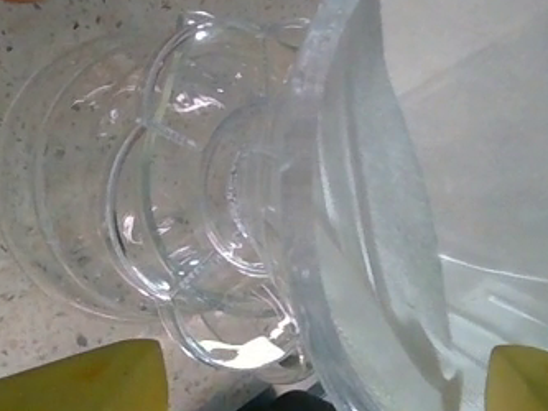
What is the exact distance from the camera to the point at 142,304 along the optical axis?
26.3cm

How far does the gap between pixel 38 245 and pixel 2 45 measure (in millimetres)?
73

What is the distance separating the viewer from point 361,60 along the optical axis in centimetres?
9.4

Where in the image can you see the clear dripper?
[219, 176]

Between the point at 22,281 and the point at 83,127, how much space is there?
0.196 feet

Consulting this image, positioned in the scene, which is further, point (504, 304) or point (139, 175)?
point (139, 175)

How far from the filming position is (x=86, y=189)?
0.248 metres

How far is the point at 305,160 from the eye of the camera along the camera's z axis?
9.1cm

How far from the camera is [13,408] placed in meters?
0.075

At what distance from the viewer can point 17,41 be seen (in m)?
0.230

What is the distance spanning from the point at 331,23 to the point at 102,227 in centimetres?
17.9

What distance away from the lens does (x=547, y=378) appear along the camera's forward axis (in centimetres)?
7.7

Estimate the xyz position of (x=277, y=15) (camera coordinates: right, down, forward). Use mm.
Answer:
(2, -89, 295)

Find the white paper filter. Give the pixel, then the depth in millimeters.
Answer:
(530,78), 134 millimeters

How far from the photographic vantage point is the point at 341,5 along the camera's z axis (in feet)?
0.303

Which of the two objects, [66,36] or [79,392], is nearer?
[79,392]

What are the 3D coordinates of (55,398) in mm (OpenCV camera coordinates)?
(-24, 21, 76)

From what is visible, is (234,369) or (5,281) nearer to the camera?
(5,281)
